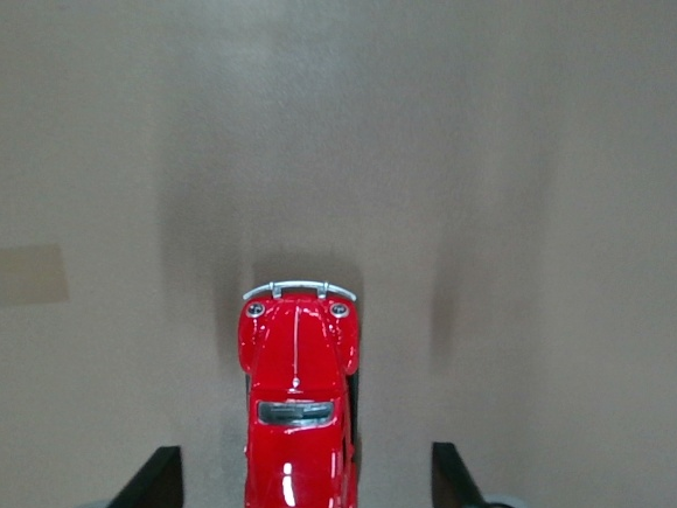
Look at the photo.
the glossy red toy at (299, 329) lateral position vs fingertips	Left by 0.2cm
